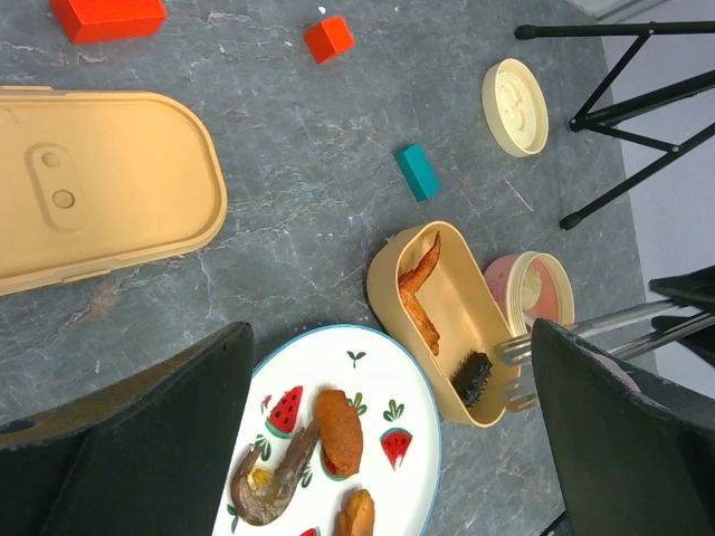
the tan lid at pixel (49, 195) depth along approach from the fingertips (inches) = 4.4
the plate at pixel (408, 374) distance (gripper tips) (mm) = 267
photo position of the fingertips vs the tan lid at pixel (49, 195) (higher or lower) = lower
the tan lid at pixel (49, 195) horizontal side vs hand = left
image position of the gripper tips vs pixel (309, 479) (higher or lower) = higher
